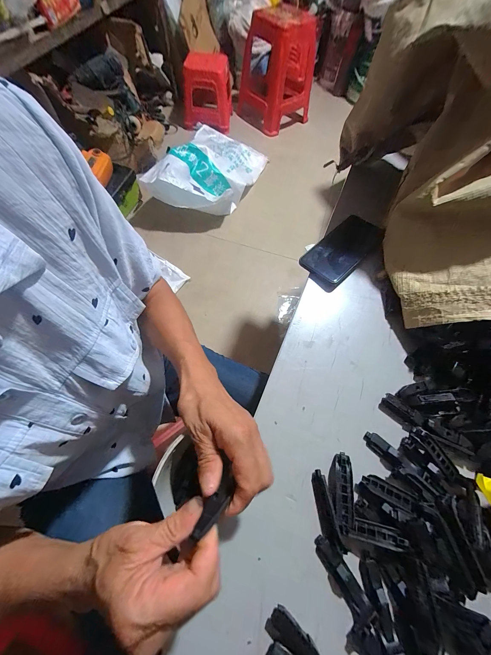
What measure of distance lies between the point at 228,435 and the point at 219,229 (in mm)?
1142

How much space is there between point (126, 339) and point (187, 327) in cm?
8.8

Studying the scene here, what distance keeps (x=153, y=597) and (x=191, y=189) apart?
3.886ft

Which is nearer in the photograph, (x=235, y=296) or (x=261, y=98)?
(x=235, y=296)

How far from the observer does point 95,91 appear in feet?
3.477

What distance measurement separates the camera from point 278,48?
1391 millimetres

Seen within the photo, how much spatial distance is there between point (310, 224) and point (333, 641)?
1.381 meters

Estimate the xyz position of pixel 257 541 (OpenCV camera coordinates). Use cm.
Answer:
(1.3, 23.0, 25.8)

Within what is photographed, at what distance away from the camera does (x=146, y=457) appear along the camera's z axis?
410mm

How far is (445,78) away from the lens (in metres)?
0.360

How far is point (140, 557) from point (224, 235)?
1.186 meters

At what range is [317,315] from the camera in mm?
378

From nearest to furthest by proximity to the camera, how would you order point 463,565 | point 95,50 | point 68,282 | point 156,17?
point 68,282 < point 463,565 < point 95,50 < point 156,17

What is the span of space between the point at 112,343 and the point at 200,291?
2.735 feet

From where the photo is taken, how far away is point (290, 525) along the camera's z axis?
26.5cm

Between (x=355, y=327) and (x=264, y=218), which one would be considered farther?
(x=264, y=218)

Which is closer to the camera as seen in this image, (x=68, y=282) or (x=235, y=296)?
(x=68, y=282)

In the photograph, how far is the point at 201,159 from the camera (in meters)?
1.097

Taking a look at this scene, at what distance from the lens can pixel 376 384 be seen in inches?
13.30

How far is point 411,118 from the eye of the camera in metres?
0.448

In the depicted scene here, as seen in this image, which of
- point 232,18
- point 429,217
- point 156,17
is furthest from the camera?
point 232,18

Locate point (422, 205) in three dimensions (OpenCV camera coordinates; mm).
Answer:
(262, -181, 356)

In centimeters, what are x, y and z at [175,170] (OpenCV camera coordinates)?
(-29.7, -66.5, 101.7)
